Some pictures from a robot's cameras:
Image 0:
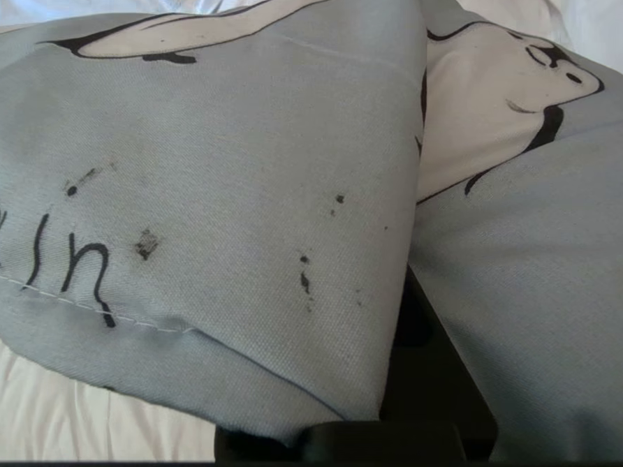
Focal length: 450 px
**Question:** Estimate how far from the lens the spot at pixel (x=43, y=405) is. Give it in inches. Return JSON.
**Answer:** {"answer_in": 20.7}

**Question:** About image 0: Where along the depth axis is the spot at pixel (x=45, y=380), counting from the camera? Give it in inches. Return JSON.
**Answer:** {"answer_in": 21.2}

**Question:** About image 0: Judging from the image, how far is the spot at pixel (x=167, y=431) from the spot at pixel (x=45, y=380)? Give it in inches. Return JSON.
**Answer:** {"answer_in": 7.0}

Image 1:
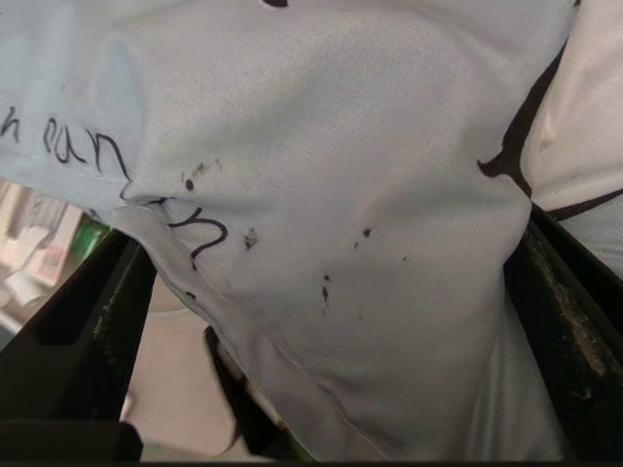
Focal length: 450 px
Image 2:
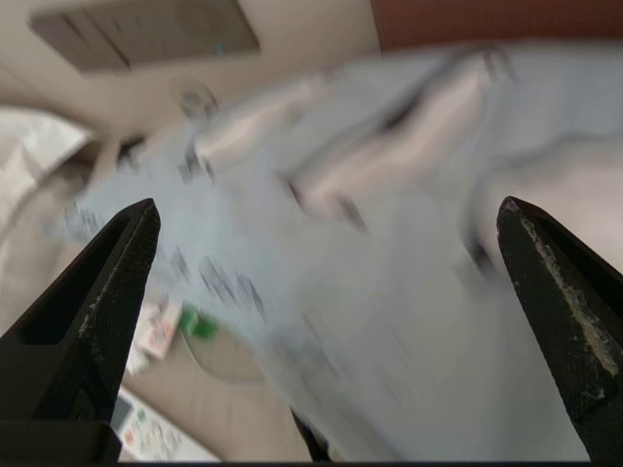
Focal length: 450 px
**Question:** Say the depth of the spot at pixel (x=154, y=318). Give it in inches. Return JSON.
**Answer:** {"answer_in": 20.0}

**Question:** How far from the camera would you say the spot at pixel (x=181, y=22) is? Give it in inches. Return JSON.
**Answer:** {"answer_in": 18.4}

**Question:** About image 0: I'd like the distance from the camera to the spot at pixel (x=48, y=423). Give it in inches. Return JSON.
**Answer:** {"answer_in": 20.4}

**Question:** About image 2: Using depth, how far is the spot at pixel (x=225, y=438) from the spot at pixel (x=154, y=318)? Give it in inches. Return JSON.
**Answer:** {"answer_in": 5.9}

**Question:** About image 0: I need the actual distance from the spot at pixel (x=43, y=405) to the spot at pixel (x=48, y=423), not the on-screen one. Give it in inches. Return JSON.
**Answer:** {"answer_in": 0.9}

